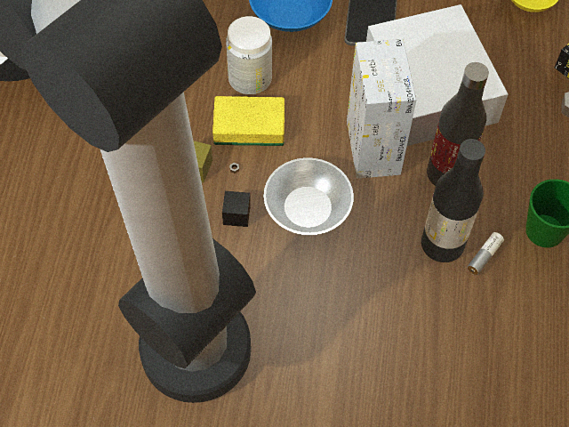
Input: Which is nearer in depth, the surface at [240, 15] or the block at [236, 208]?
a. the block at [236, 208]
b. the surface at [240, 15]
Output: a
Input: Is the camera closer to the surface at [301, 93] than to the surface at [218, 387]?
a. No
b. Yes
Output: a
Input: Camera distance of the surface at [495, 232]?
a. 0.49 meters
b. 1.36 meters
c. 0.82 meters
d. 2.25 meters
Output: b
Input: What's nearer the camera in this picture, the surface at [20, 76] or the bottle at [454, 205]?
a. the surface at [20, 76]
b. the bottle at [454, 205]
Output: b
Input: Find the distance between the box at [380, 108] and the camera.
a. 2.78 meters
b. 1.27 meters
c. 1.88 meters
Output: b
